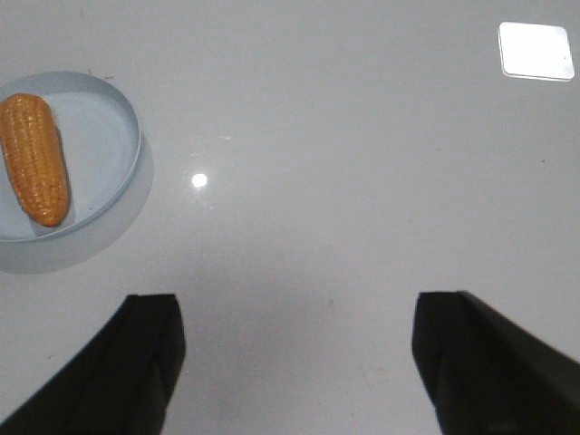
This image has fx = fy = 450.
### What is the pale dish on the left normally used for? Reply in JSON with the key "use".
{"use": "holding food"}

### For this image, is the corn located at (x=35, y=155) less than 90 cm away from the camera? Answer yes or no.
yes

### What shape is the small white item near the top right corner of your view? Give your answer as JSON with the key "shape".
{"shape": "rectangular"}

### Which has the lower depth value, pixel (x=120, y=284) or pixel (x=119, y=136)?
pixel (x=120, y=284)

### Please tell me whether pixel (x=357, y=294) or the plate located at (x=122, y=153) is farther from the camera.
the plate located at (x=122, y=153)

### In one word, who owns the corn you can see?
Unknown

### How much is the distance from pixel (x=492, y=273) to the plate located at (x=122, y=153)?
35.4 cm

